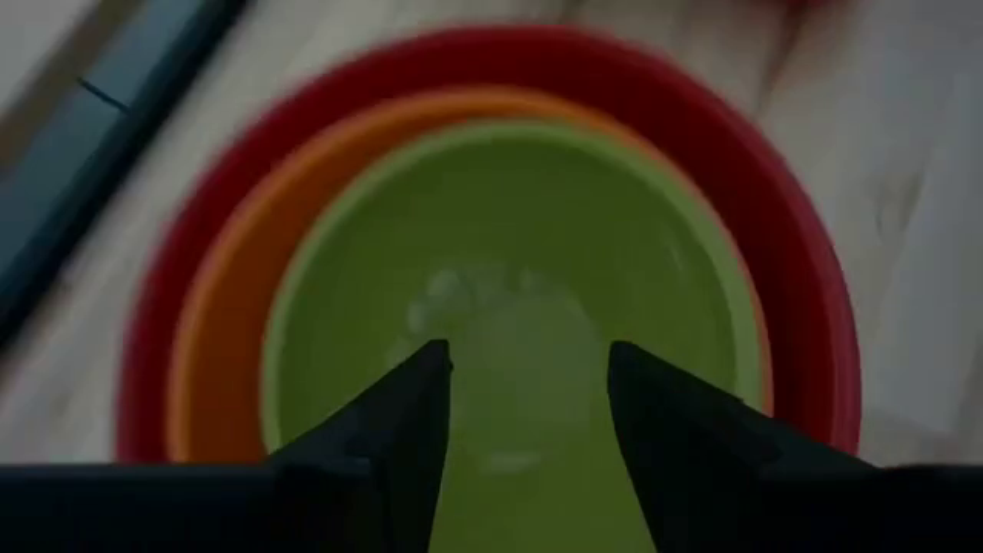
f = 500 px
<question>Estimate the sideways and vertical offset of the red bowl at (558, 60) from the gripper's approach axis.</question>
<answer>The in-plane displacement from the gripper axis to the red bowl at (558, 60) amounts to 1.6 cm right and 7.1 cm up.</answer>
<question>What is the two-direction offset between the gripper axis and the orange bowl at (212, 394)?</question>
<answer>It's 12.3 cm left and 5.4 cm down in the gripper's frame.</answer>
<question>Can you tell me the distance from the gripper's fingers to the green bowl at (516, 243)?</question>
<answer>That's about 13.8 cm.</answer>
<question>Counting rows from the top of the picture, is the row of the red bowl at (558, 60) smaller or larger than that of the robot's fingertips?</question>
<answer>The row number is smaller for the red bowl at (558, 60).</answer>
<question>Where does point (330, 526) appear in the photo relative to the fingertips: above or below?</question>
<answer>In the photo, point (330, 526) is below the fingertips.</answer>
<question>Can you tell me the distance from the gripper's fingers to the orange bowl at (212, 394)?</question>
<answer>That's about 15.3 cm.</answer>
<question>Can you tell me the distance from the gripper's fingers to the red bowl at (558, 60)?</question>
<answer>That's about 15.0 cm.</answer>
